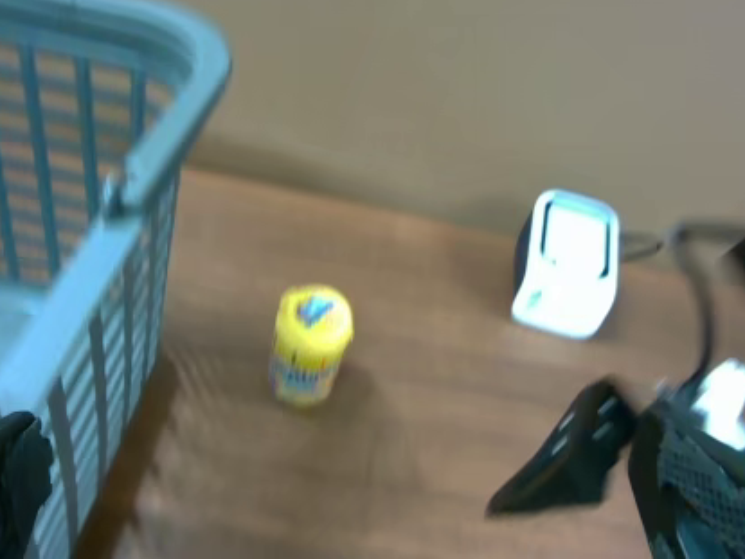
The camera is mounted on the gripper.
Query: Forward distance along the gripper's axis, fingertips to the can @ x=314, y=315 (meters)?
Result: Estimated 0.290 m.
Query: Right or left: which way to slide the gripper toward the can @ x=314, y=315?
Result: Easy: left.
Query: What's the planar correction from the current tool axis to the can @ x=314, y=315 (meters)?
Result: It's 0.019 m to the left and 0.169 m down in the gripper's frame.
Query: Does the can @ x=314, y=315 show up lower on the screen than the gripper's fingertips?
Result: No.
